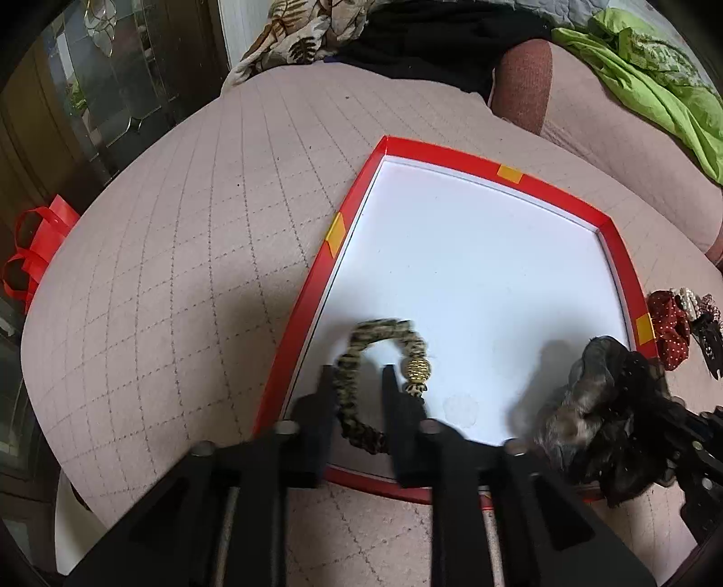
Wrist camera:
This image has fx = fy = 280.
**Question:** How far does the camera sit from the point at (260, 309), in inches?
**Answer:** Roughly 6.4 in from the viewpoint.

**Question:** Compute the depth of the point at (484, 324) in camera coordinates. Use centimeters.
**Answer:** 15.6 cm, roughly.

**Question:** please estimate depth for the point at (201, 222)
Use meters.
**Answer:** I'd say 0.207 m.

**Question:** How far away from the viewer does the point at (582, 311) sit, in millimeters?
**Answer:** About 163 mm from the camera.

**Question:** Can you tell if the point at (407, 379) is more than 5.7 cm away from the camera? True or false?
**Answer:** True

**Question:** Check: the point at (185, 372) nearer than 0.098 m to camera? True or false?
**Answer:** False

